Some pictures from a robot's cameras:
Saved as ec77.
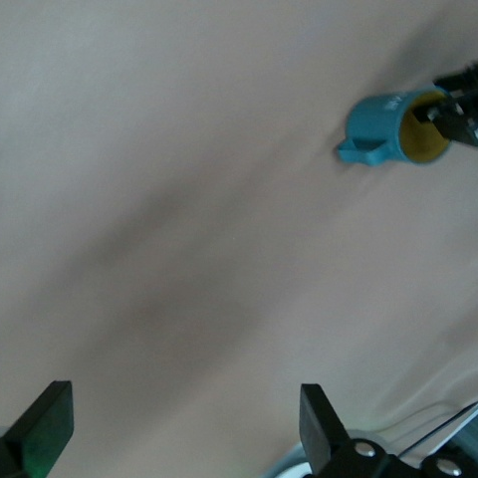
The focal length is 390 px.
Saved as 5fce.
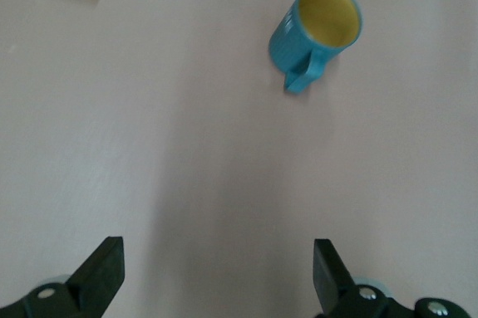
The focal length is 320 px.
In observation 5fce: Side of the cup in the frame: right.
